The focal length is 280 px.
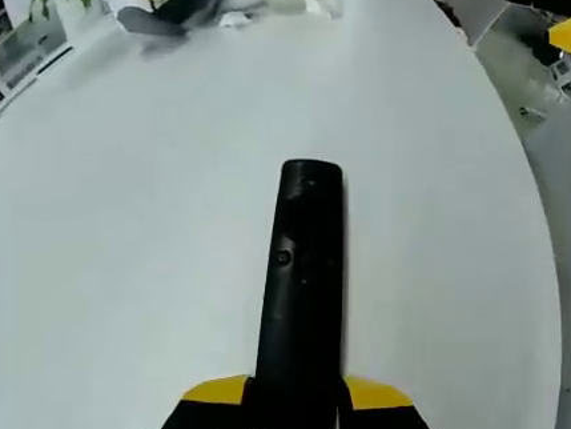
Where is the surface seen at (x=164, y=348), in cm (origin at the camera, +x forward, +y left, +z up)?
(12.7, 6.5, -6.9)

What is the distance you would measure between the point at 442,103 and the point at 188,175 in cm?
23.7

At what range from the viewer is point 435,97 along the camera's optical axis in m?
0.23

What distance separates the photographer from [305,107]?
22.2 centimetres

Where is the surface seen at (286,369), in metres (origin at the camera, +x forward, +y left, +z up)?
(0.100, 0.000, -0.061)

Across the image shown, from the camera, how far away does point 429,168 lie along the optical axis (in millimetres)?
182

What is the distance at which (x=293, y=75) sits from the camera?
0.830 ft

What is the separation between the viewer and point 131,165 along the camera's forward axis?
20.0cm

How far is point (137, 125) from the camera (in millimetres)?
229

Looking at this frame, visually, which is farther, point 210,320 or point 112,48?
point 112,48

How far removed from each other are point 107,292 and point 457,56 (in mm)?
471

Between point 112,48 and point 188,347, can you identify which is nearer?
point 188,347

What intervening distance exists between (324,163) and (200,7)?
0.40 m

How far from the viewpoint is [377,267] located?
0.478 ft

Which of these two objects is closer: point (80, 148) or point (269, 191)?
point (269, 191)

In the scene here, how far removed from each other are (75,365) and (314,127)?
0.776ft

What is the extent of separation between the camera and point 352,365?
4.68 inches

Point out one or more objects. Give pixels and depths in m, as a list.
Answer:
- smooth white tabletop [99, 228]: 0.170 m
